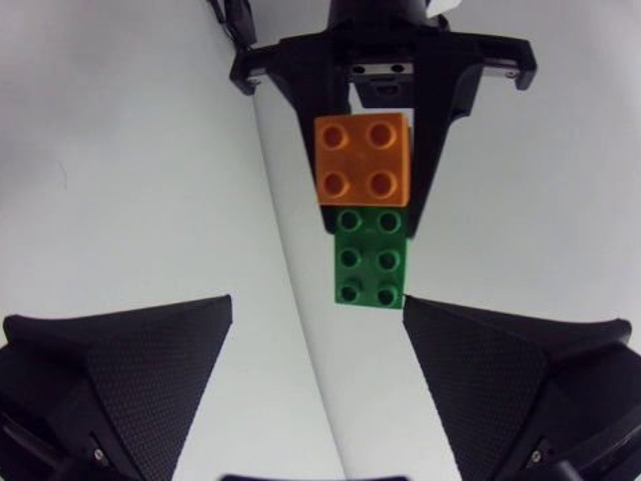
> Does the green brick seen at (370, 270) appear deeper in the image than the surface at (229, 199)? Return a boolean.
False
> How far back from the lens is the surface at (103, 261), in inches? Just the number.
8.0
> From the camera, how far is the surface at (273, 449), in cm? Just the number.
36.3
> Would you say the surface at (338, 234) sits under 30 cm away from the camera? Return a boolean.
True
